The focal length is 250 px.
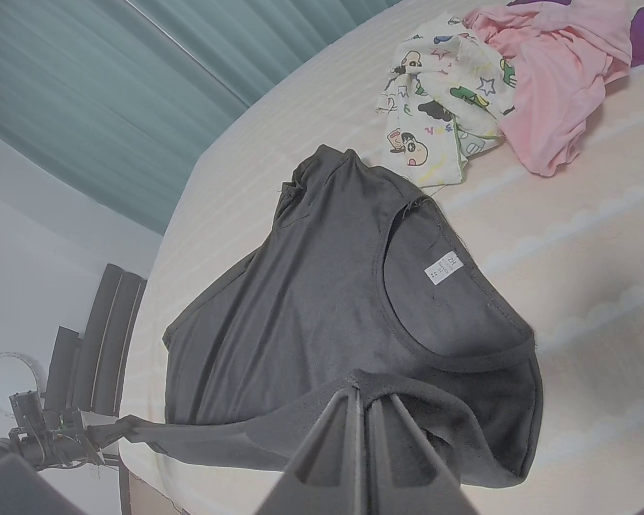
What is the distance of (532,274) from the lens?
16.0 centimetres

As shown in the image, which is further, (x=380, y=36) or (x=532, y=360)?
(x=380, y=36)

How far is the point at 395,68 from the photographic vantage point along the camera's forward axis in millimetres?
303

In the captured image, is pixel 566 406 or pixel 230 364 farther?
pixel 230 364

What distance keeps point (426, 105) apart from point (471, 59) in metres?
0.08

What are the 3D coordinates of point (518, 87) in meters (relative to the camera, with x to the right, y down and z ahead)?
(0.189, -0.171, 0.175)

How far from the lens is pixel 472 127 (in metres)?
0.22

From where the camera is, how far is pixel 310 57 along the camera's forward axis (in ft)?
4.08

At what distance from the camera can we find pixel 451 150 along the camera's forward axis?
22.7 centimetres

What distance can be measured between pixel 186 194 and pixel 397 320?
1.24 meters

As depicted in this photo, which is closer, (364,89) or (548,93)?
(548,93)

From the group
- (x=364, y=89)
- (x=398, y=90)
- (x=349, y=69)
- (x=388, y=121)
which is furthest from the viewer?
(x=349, y=69)

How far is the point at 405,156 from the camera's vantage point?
0.862ft

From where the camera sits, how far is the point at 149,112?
146.8 cm

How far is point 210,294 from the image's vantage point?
0.47m

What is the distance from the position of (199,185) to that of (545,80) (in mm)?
1155

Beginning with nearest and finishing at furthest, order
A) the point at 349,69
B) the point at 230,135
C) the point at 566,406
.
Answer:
the point at 566,406 < the point at 349,69 < the point at 230,135

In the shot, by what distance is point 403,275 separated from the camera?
0.23 m

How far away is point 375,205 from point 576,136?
0.725 ft

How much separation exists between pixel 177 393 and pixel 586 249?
2.034ft

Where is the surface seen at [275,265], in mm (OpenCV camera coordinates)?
(-68, 12, 371)

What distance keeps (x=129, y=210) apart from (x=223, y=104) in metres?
1.60

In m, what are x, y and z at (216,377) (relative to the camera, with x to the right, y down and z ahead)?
(-0.162, 0.178, 0.351)
